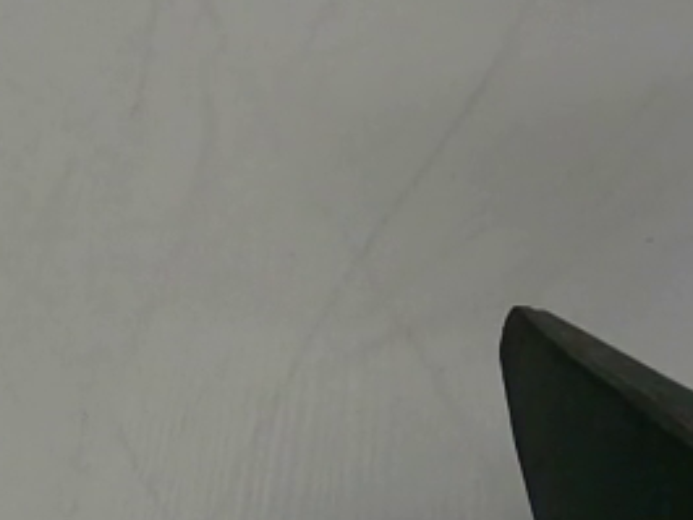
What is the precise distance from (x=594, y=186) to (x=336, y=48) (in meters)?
0.12

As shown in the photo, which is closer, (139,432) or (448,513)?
(448,513)

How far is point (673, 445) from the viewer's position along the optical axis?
0.10 metres

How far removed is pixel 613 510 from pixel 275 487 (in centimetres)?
27.5

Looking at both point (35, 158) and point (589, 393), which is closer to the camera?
point (589, 393)

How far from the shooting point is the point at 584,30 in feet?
1.25

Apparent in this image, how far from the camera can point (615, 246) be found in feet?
1.18

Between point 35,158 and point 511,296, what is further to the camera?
point 35,158

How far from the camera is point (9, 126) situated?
463mm

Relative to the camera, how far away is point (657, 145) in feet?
1.19

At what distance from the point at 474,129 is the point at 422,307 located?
0.07 metres

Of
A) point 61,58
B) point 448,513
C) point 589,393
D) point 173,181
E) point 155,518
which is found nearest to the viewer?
point 589,393

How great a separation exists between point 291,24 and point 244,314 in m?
0.12

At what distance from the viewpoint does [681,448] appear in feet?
0.33

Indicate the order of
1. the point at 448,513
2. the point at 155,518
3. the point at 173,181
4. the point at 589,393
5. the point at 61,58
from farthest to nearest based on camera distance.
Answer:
the point at 61,58 > the point at 173,181 > the point at 155,518 > the point at 448,513 > the point at 589,393

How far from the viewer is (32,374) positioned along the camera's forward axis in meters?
0.43

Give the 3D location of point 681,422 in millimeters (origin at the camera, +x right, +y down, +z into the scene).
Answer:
(32, 16, 106)

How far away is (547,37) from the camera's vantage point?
384mm

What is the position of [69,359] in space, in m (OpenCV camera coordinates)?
(-0.117, 0.042, 0.423)

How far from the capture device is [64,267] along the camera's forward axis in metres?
0.43

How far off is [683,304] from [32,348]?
25.9cm

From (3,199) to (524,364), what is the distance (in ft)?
1.18

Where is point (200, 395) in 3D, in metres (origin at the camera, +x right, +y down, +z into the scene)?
(-0.058, 0.053, 0.399)
